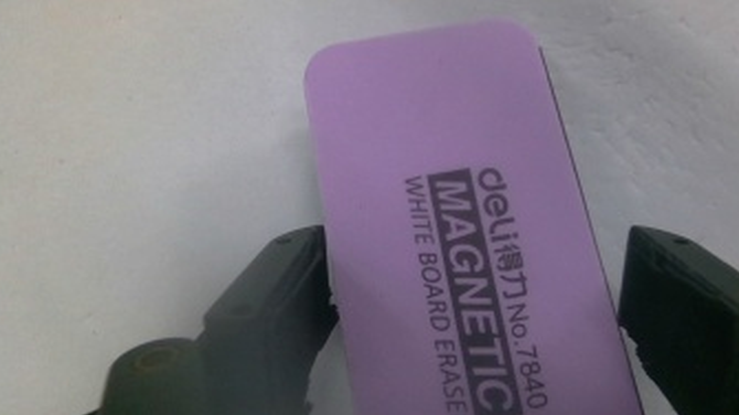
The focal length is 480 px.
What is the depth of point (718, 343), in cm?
6.8
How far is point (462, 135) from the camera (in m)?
0.094
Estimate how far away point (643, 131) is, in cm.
12.7
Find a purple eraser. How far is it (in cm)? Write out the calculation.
Location: (499, 405)
Edges: (336, 295), (595, 250)
Span in pixels = sqrt((595 - 336)^2 + (295 - 250)^2) = 263 px
Physical span: about 4.9 cm
Distance from the camera = focal length * physical span / span in pixels = 480 * 4.9 / 263 = 8.9 cm
